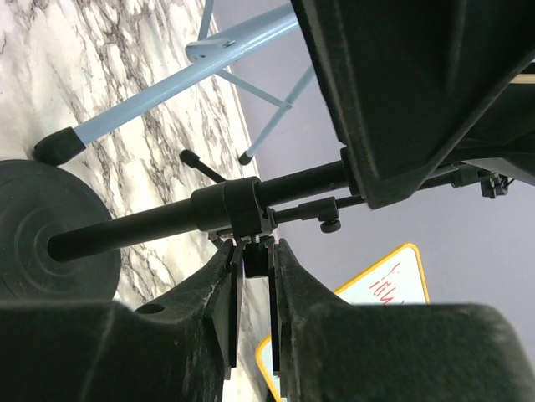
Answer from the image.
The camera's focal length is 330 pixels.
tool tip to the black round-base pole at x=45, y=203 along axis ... 4 centimetres
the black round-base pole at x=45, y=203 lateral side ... left
